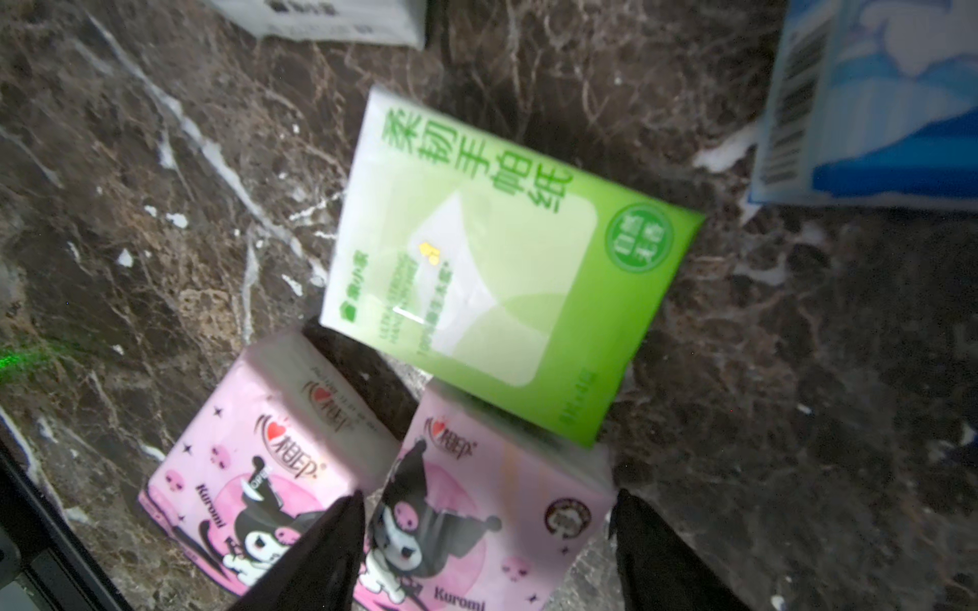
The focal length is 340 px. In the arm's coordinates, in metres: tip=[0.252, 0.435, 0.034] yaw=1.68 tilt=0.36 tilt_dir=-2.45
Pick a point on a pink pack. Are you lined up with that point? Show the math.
Pink pack: pixel (477, 464)
Going straight down, the gripper lands at: (486, 507)
Offset right in the picture ≈ 0.000 m
Offset up in the picture ≈ 0.018 m
Picture right, in the arm's axes = (cos(yaw), sin(yaw)) = (cos(1.68), sin(1.68)) = (-0.109, 0.994)
Picture up, in the arm's axes = (-sin(yaw), cos(yaw)) = (-0.994, -0.109)
Move = offset right × picture right + offset up × picture up = 0.000 × (-0.109, 0.994) + 0.018 × (-0.994, -0.109) = (-0.018, -0.002) m
Goal = tip + move = (0.252, 0.435) + (-0.018, -0.002) = (0.234, 0.433) m
Length of the move = √((-0.018)² + (-0.002)²) = 0.018 m
Lined up (within 0.02 m)? 0.018 < 0.02, so yes
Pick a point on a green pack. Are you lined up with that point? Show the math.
Green pack: pixel (503, 266)
Going straight down, the gripper lands at: (486, 507)
Offset right in the picture ≈ 0.006 m
Offset up in the picture ≈ 0.063 m
Picture right, in the arm's axes = (cos(yaw), sin(yaw)) = (cos(1.68), sin(1.68)) = (-0.109, 0.994)
Picture up, in the arm's axes = (-sin(yaw), cos(yaw)) = (-0.994, -0.109)
Move = offset right × picture right + offset up × picture up = 0.006 × (-0.109, 0.994) + 0.063 × (-0.994, -0.109) = (-0.063, -0.001) m
Goal = tip + move = (0.252, 0.435) + (-0.063, -0.001) = (0.189, 0.434) m
Length of the move = √((-0.063)² + (-0.001)²) = 0.063 m
Lined up (within 0.02 m)? 0.063 ≥ 0.02, so no
